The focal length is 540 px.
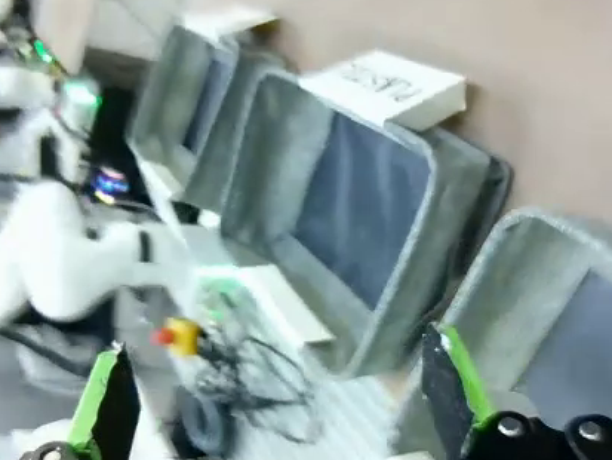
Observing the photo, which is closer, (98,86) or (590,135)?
(590,135)

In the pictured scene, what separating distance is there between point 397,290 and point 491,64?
22.2 cm

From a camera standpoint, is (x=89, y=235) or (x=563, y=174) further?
(x=89, y=235)

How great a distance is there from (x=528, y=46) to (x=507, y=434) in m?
0.41

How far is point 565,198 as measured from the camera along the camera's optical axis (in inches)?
15.65

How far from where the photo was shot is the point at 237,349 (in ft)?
3.17

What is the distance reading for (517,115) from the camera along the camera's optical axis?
1.426 ft

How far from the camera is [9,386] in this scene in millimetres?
3012

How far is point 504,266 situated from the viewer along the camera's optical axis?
1.206 feet

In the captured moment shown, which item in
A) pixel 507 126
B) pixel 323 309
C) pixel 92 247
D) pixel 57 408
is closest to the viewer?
pixel 507 126

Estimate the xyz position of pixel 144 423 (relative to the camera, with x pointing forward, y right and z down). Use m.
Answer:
(1.065, -0.337, 0.414)

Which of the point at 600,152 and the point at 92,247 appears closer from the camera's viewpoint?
the point at 600,152

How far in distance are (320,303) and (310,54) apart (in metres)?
0.31

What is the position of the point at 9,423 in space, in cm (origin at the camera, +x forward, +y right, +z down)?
(276.6, -175.8, 118.0)

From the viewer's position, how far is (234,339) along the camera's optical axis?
973mm

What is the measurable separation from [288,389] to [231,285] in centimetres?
21.2

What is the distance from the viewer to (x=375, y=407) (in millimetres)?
726

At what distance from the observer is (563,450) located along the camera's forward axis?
0.09 m

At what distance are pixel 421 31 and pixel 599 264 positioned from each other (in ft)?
0.97

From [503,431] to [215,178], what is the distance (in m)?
0.60

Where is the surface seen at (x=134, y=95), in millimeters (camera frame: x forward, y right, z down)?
(1848, -616, -487)

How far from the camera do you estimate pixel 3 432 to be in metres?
2.68

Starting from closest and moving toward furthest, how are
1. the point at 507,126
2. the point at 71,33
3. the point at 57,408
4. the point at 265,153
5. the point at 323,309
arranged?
the point at 507,126
the point at 323,309
the point at 265,153
the point at 71,33
the point at 57,408
